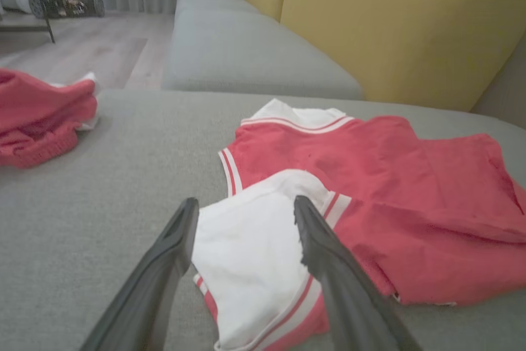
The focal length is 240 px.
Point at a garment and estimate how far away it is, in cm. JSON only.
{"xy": [5, 121], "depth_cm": 21.8}
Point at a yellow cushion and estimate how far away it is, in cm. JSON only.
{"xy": [424, 45], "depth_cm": 57.1}
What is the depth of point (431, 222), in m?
0.199
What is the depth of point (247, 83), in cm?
59.7
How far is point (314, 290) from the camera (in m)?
0.154
